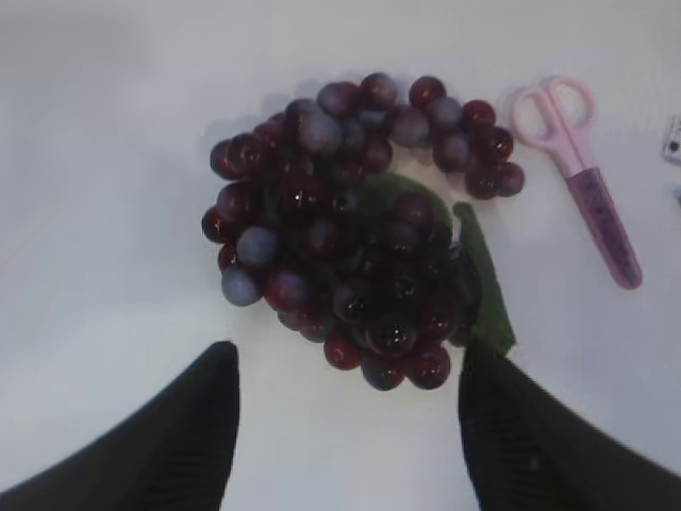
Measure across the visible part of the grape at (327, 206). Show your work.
Real span ≈ 12.4 cm
Endpoints: (210, 165), (467, 255)
Apparent span = √((467 − 210)² + (255 − 165)²) = 272 px
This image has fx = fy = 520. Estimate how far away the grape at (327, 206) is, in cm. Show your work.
Distance from the camera = focal length × real span ÷ apparent span = 520 × 12.4 ÷ 272 = 23.7 cm
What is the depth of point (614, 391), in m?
0.28
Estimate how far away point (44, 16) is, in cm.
25.8
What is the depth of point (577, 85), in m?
0.29
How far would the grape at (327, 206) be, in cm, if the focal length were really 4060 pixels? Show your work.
Distance from the camera = focal length × real span ÷ apparent span = 4060 × 12.4 ÷ 272 = 185.1 cm
